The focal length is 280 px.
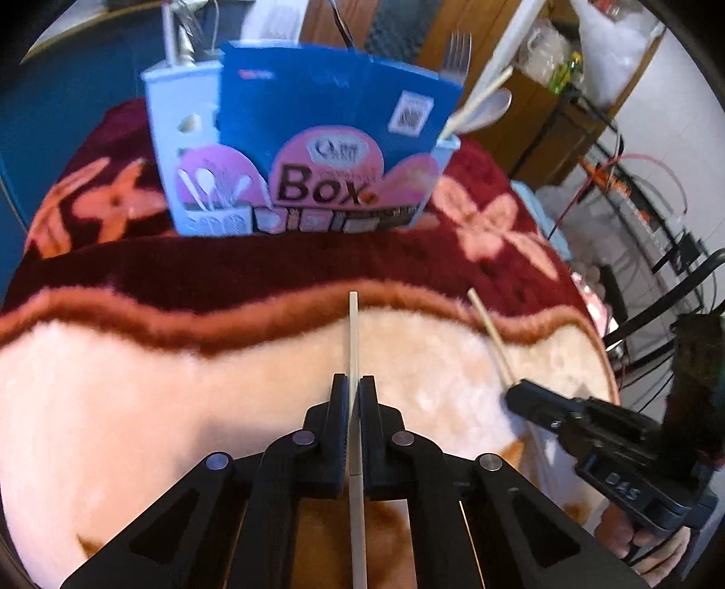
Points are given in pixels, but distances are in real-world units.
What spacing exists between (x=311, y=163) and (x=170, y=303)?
0.349ft

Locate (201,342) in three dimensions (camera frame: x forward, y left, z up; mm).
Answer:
(125, 78, -16)

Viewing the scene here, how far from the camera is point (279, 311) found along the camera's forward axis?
145 mm

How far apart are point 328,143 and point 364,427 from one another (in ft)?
0.414

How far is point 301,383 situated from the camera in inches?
5.15

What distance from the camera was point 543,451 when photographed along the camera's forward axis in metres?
0.144

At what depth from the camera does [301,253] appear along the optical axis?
0.166 m

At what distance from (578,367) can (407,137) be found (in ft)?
0.775

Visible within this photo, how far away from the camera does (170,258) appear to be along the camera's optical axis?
0.458ft

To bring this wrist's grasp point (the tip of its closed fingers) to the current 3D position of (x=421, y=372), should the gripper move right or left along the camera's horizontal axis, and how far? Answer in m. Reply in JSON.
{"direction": "right", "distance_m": 0.036}

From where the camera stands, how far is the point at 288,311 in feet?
0.479

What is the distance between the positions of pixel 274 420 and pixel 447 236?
182 millimetres

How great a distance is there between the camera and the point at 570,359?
193 mm

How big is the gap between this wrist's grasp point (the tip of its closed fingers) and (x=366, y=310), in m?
0.045

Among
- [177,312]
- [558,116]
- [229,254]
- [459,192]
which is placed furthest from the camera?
[558,116]

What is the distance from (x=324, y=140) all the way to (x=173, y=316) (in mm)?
119

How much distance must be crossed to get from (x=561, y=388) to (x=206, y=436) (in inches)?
9.62

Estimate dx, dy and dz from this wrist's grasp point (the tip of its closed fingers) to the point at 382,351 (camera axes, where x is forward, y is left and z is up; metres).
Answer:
(0.019, -0.014, 0.012)

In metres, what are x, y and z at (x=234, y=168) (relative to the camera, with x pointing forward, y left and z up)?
(0.119, 0.062, 0.072)

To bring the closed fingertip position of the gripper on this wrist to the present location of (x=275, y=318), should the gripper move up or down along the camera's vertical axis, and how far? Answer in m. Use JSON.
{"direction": "up", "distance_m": 0.030}

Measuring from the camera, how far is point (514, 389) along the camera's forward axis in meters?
0.147

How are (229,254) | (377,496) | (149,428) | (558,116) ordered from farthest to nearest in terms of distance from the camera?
(558,116)
(229,254)
(149,428)
(377,496)

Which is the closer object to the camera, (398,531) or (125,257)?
(398,531)

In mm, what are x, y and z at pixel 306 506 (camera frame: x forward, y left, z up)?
(104, 23, -89)

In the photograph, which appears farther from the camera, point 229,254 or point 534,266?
point 534,266

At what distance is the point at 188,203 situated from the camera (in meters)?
0.132

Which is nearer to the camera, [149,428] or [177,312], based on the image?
[149,428]
